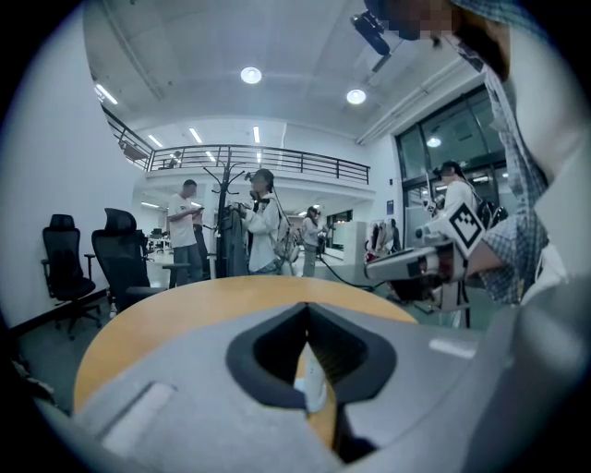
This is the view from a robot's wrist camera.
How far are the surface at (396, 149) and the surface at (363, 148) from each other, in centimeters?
My estimate is 120.1 cm.

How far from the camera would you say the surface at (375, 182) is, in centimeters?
That's 381.1 cm.

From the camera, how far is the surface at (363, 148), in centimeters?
Somewhere near 398.6 cm.

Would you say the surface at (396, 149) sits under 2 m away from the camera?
no

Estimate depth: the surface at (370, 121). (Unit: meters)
Somewhere near 3.319 m.

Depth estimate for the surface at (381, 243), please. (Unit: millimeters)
About 3328 mm.

